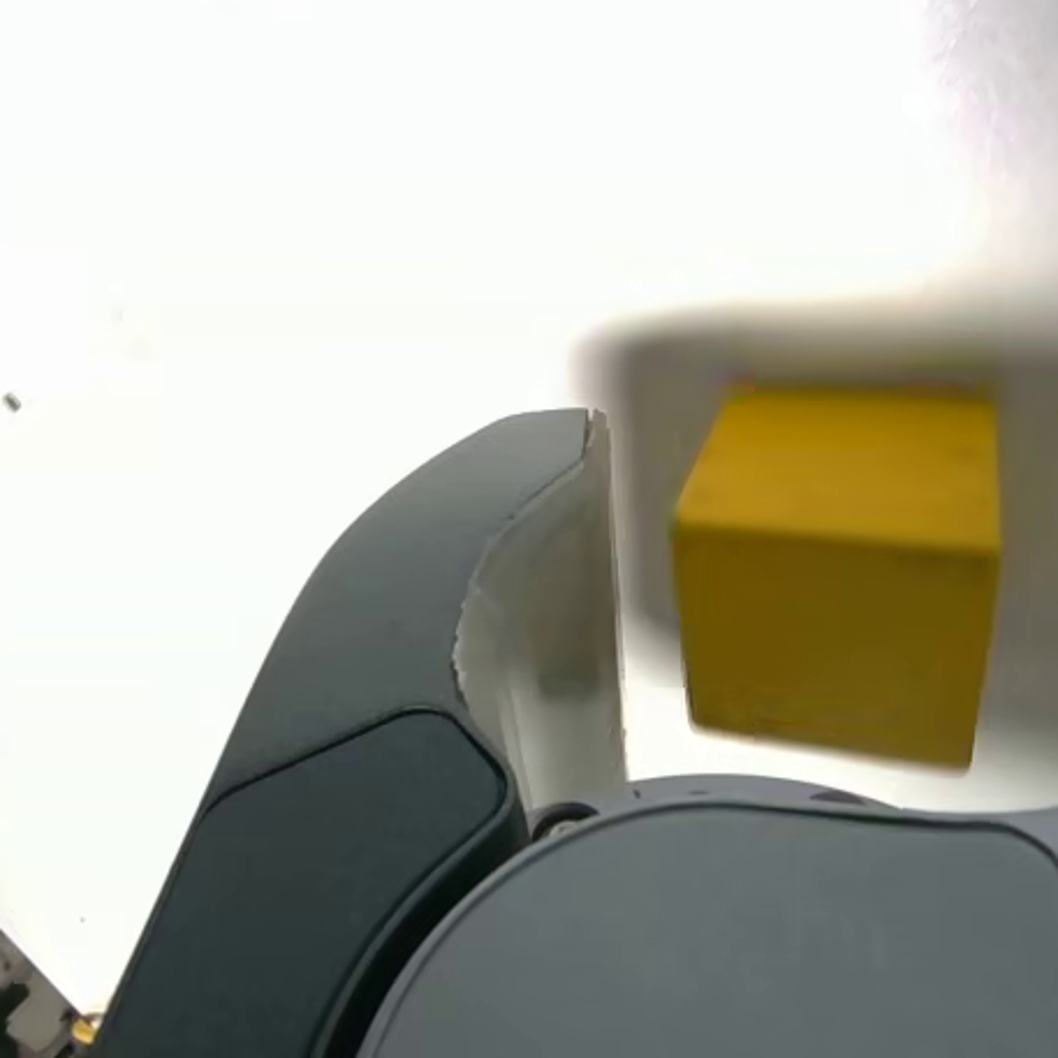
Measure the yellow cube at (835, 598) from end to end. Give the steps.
True size ≈ 5.3 cm
Edge pixels: (833, 744), (840, 392)
Apparent size = √((840 − 833)² + (744 − 392)²) = 352 px
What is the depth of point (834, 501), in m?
0.121
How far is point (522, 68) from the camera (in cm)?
13.1
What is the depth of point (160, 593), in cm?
23.9
